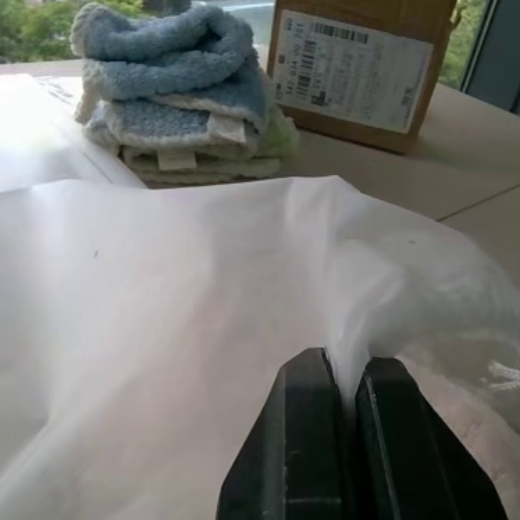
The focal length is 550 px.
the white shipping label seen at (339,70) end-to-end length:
12.2 centimeters
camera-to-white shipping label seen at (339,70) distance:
44.5 centimeters
